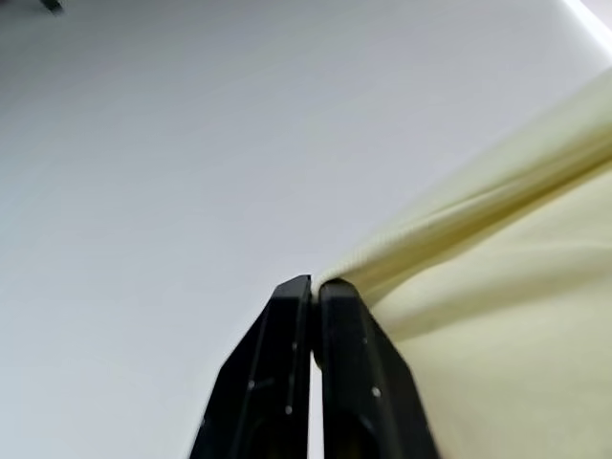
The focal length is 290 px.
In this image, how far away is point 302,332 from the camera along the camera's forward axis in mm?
66

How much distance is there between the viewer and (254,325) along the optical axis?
0.07 m

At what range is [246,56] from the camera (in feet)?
2.96

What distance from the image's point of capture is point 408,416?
2.13 inches

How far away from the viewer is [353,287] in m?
0.08

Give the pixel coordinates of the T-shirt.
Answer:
[497,316]

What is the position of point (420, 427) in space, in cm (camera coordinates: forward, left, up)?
(5.2, -2.0, -3.2)

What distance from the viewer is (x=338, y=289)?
0.08m

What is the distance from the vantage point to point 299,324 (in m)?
0.07

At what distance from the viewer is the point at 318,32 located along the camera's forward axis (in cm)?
92.7
